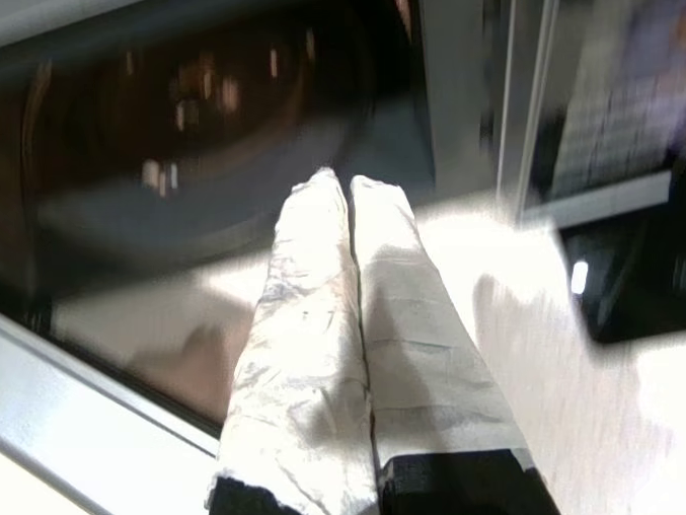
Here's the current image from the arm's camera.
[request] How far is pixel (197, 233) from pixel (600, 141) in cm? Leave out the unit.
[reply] 24.1
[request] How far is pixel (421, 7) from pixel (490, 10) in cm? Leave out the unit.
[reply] 2.9
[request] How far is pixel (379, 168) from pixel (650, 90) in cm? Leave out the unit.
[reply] 15.3
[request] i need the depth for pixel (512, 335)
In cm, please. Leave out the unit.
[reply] 45.5
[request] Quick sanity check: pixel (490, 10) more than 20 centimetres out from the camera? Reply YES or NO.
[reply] YES
